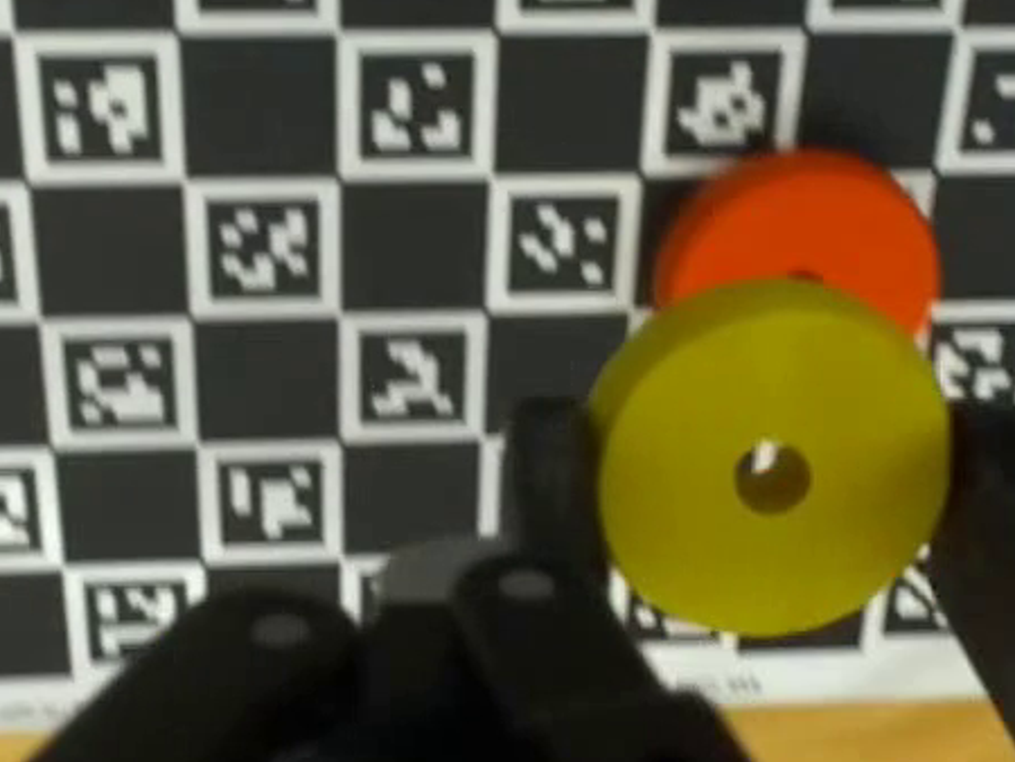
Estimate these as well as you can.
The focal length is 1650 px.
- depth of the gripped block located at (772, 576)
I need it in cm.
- 16.2 centimeters.
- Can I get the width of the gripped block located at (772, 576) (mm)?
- 36 millimeters.
